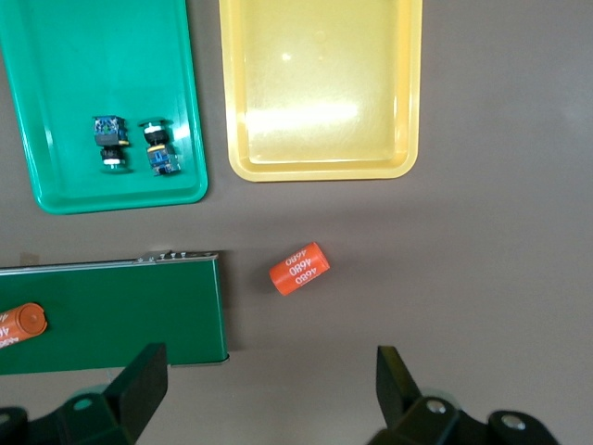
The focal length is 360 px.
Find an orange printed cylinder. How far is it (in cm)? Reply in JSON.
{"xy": [308, 263], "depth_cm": 51.8}
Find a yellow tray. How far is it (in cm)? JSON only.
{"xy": [321, 73], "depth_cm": 50.3}
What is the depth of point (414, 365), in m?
0.583
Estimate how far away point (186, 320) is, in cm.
50.1
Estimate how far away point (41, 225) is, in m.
0.542
